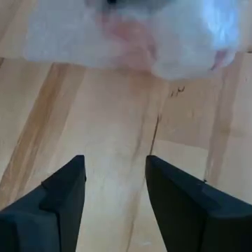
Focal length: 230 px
(1) Depth reading at the surface at [85, 128]?
Solution: Maybe 21.9 centimeters.
(2) dist the surface at [177, 91] to the surface at [120, 222]?
Solution: 12.9 centimeters
(3) What is the distance between the camera and the surface at [120, 222]?
Solution: About 18.5 centimeters from the camera.
(4) Give the depth of the surface at [177, 91] relative to the camera.
Solution: Roughly 22.3 centimeters.
(5) What's the camera depth reading for the surface at [35, 69]?
Solution: About 25.4 centimeters from the camera.
(6) Camera distance of the surface at [70, 97]?
Solution: Around 23.4 centimeters.
